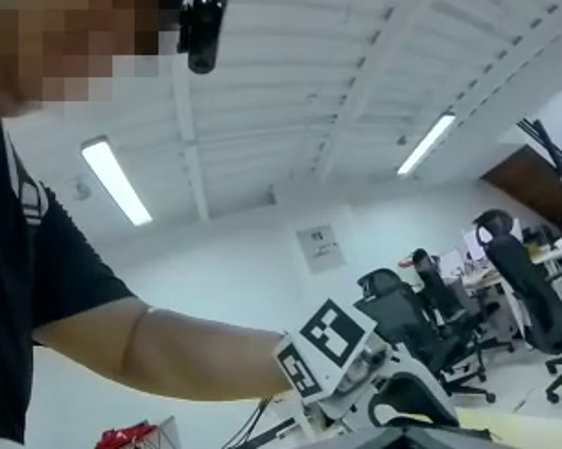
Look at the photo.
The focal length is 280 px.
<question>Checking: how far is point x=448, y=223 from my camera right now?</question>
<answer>3.939 m</answer>
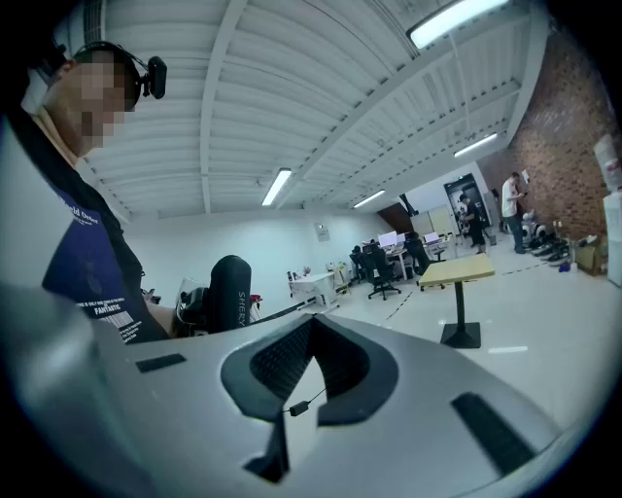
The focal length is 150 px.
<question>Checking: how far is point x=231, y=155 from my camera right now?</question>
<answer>1.824 m</answer>
